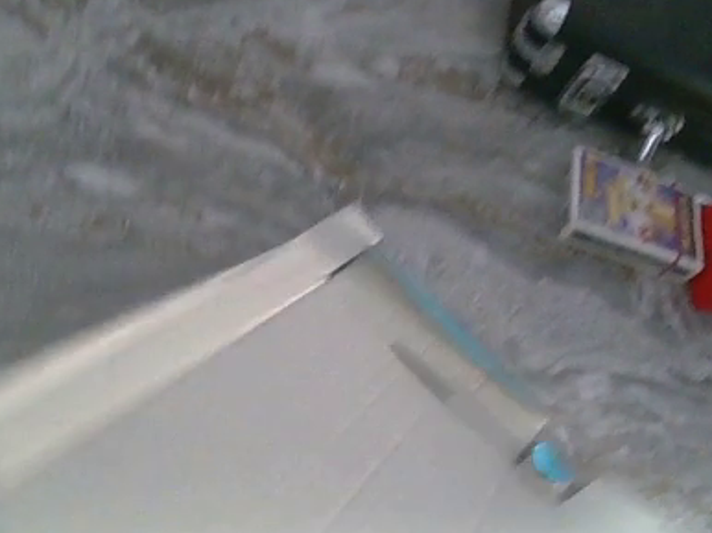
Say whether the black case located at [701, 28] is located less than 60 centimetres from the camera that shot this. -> Yes
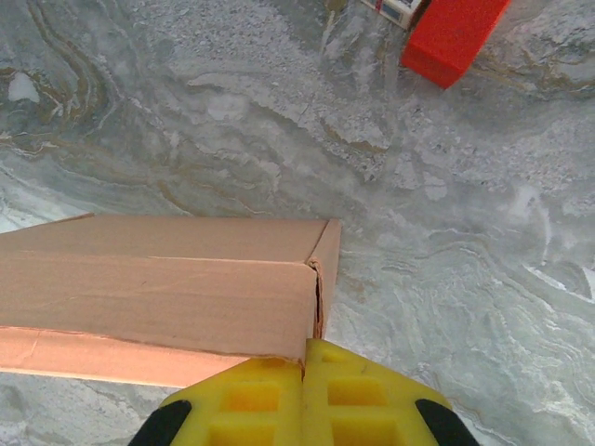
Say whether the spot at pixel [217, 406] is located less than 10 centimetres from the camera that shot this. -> Yes
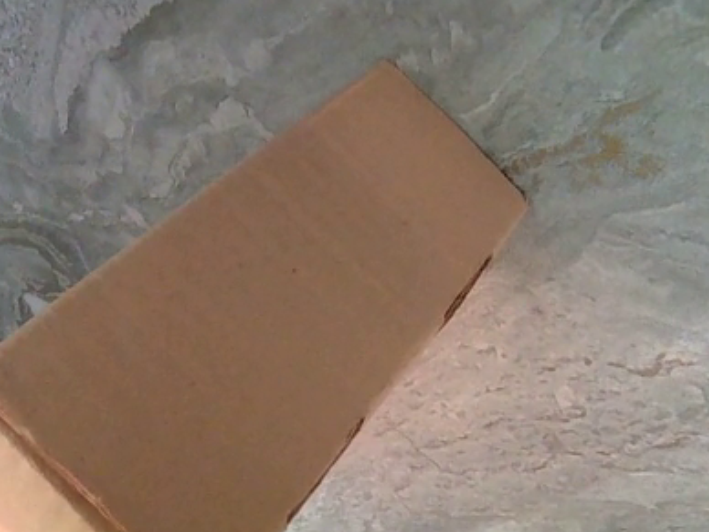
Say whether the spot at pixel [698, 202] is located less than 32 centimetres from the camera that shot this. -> Yes
